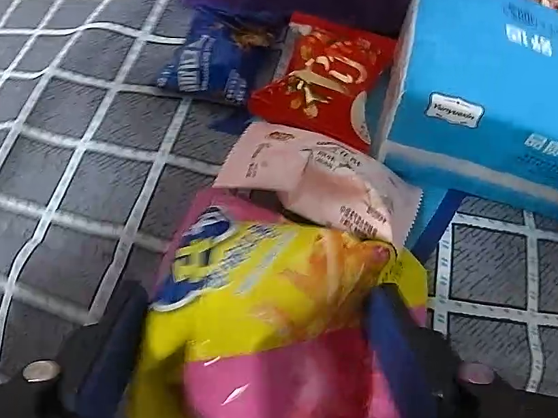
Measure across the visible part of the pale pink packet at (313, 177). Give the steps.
Real size ≈ 7.7 cm
Edges: (232, 148), (416, 214)
Size in pixels = √((416 - 232)² + (214 - 148)²) = 195 px
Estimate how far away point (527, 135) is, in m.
0.123
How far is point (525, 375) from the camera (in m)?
0.124
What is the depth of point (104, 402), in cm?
7.6
